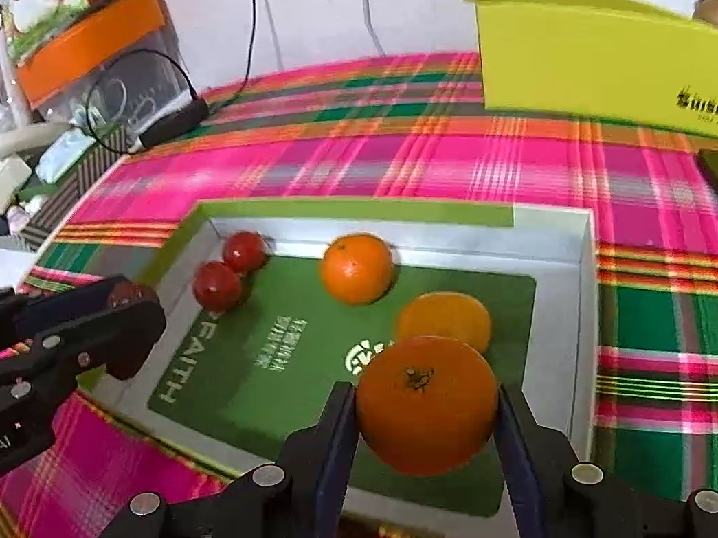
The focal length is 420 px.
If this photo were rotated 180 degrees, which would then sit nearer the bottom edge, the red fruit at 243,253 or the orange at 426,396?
The red fruit.
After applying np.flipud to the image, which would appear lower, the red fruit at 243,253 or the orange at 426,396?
The red fruit.
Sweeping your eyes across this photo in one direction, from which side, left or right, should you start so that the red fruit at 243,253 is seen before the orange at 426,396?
Left.
